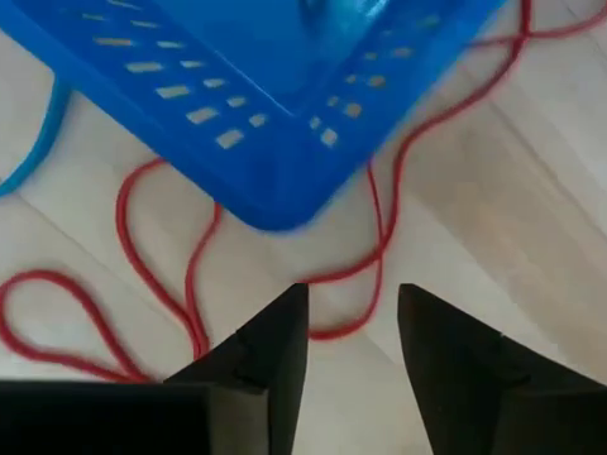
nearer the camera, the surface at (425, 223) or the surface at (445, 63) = surface at (445, 63)
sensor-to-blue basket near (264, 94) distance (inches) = 5
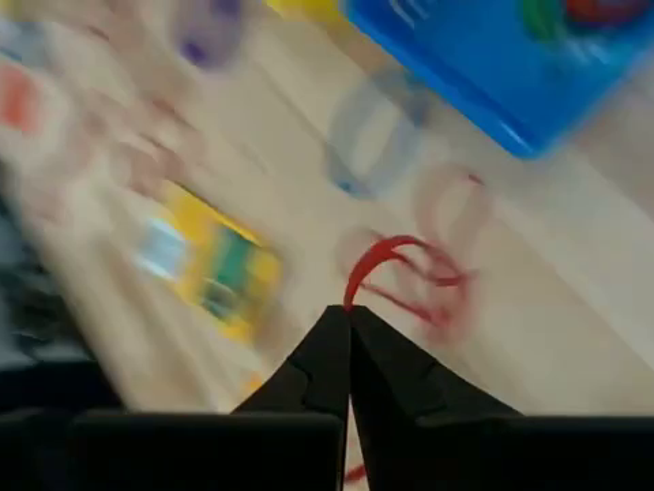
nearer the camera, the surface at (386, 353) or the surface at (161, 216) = surface at (386, 353)
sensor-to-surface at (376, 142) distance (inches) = 10
